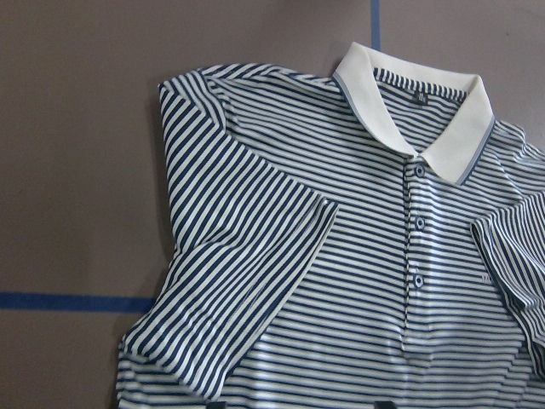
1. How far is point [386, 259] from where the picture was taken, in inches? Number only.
12.4
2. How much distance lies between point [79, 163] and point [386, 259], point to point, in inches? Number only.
9.2
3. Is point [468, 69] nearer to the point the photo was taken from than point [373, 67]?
no
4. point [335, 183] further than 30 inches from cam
no
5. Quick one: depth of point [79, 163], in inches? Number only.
10.0
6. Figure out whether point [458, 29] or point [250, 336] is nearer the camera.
point [250, 336]
